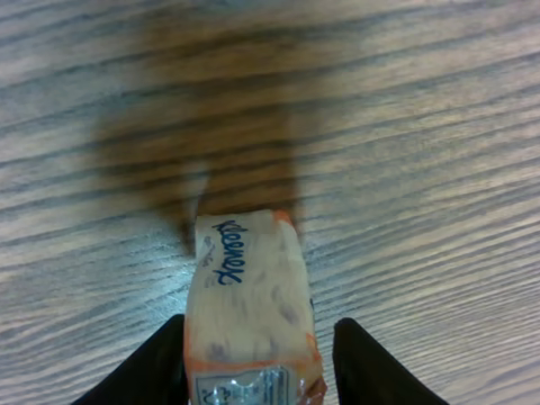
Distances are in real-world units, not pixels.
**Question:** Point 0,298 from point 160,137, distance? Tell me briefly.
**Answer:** Best guess: 7.0 cm.

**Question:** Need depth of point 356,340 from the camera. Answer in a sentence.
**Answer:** Point 356,340 sits about 7.7 cm away.

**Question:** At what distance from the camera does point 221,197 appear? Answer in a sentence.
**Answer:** That's 10.4 cm.

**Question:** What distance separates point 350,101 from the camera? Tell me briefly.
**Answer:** 9.8 cm.

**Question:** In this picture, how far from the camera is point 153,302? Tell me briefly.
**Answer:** Roughly 11.6 cm.

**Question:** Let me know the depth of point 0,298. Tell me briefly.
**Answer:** About 10.7 cm from the camera.

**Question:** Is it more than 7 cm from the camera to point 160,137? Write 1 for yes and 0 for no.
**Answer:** 1

